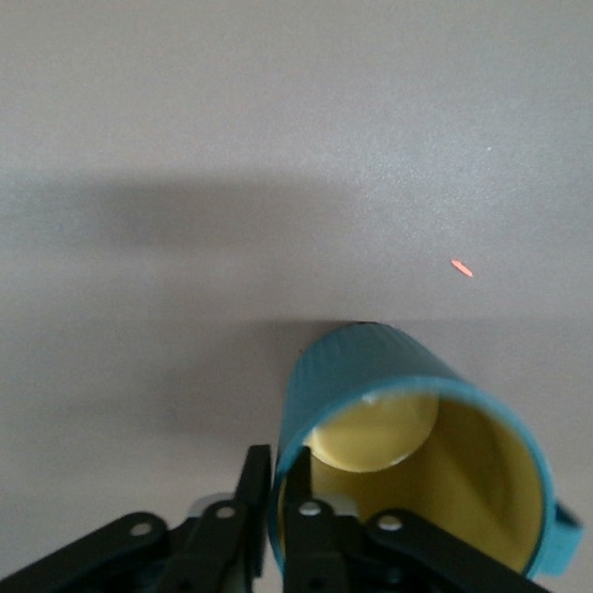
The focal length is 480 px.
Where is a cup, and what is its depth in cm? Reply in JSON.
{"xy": [399, 433], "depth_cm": 22.8}
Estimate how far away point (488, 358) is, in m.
0.223
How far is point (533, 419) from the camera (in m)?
0.230
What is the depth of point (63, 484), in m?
0.234
